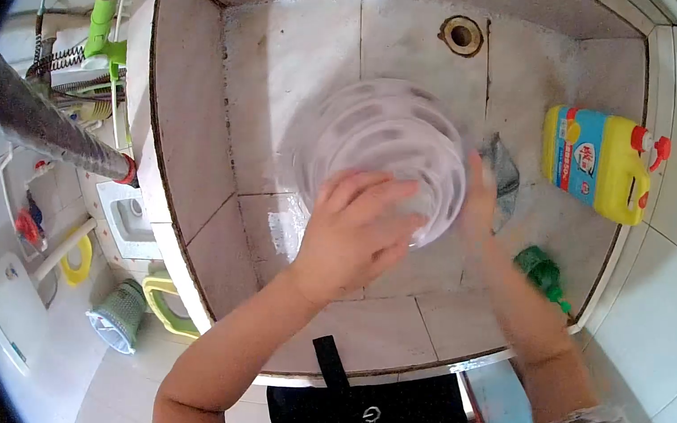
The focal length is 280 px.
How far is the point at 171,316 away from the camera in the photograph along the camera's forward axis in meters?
1.140

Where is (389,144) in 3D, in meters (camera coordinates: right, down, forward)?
(0.049, -0.067, 0.263)

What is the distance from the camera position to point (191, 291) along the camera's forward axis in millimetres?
288

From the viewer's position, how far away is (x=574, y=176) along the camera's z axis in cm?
30.4

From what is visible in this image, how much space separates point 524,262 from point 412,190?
1.245ft

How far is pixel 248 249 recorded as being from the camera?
0.463 m

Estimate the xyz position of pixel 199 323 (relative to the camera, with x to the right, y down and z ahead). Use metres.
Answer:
(-0.189, 0.146, 0.309)

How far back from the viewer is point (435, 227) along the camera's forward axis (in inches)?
11.52

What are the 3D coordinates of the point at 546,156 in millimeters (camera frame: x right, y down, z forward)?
(359, -96, 372)

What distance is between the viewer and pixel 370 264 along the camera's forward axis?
0.232 meters

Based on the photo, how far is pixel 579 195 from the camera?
300mm

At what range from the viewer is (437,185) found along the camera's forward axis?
0.260m

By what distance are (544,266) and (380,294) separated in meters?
0.353

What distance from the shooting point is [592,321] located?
1.075ft
